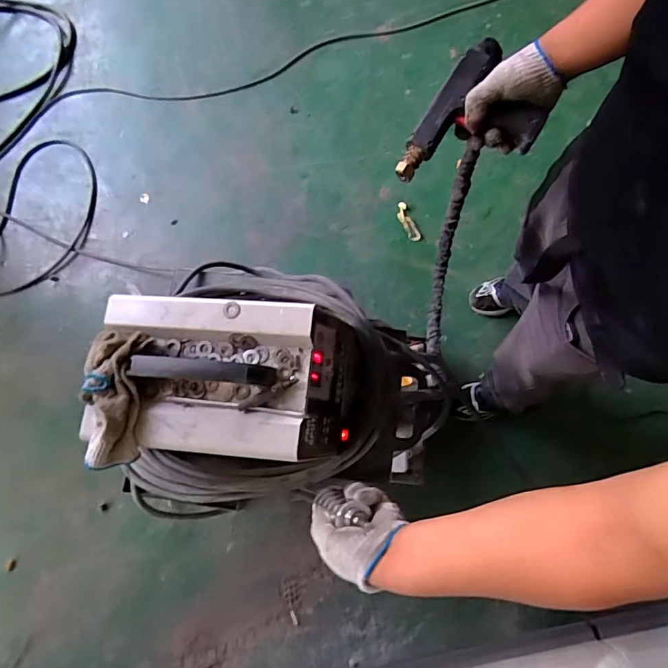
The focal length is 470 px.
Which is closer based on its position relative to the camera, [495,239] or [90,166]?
[495,239]

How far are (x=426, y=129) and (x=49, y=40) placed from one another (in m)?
1.940

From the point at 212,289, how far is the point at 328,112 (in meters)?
1.109

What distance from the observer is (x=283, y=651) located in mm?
1368

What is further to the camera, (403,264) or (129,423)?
(403,264)

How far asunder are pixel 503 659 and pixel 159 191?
1.653 m

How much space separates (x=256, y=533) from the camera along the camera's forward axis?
1425 mm

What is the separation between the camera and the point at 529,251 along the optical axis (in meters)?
1.016

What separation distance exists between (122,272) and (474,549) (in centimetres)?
151.8

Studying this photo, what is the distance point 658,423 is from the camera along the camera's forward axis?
4.129 ft

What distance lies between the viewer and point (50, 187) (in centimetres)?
174.8

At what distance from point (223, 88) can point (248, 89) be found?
0.100 meters

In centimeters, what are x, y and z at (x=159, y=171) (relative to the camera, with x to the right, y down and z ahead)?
(-60.9, -57.9, 168.8)

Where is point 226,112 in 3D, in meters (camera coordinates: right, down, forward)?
(-0.382, -0.802, 1.683)

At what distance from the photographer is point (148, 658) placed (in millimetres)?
1407

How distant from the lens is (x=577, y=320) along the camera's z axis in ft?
2.086

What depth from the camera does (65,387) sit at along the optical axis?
157.0 centimetres

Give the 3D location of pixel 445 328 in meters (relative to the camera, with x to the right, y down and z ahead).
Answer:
(0.353, -0.019, 1.451)

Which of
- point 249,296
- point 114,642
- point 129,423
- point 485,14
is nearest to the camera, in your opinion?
point 129,423

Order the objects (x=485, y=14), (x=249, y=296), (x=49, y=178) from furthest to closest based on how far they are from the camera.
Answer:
(x=49, y=178)
(x=485, y=14)
(x=249, y=296)

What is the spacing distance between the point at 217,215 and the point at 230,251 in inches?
5.87

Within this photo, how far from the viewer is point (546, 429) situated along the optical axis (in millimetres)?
1390
